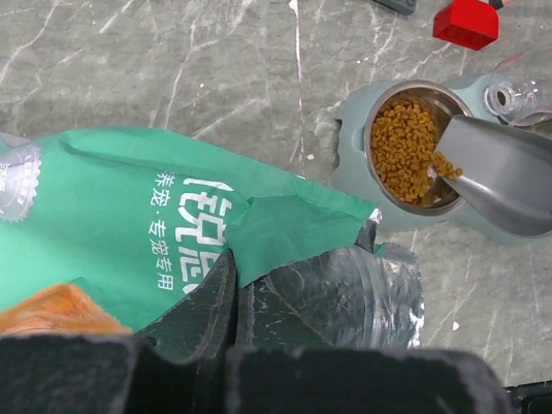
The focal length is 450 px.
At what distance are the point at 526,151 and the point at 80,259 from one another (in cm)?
36.0

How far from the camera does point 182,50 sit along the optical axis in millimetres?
424

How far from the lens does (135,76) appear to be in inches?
16.07

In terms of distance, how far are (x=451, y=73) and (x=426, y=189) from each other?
0.152 m

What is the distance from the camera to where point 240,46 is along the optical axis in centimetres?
44.3

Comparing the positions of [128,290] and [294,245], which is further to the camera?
[128,290]

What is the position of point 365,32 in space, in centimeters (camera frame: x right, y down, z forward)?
(9.8, -19.1, 49.0)

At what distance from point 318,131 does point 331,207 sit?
0.314 metres

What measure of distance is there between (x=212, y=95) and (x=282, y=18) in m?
0.115

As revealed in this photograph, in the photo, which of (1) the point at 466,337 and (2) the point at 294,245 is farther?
(1) the point at 466,337

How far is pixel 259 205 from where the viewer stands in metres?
0.160

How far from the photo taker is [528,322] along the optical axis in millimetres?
522

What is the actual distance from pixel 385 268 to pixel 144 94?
0.312 m

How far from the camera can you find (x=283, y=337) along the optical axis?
0.260 ft

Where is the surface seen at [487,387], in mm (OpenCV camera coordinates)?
(15, 13, 33)

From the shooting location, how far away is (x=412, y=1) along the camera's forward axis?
48.9cm

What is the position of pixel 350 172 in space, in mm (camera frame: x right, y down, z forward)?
(72, -33, 434)

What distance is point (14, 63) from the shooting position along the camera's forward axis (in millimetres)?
377

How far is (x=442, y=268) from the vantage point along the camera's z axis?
1.615 ft

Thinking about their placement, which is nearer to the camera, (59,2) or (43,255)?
(43,255)

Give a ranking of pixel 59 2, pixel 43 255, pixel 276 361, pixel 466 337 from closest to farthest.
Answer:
pixel 276 361 → pixel 43 255 → pixel 59 2 → pixel 466 337

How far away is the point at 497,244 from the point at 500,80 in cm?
18.4

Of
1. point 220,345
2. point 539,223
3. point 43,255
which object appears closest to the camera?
point 220,345
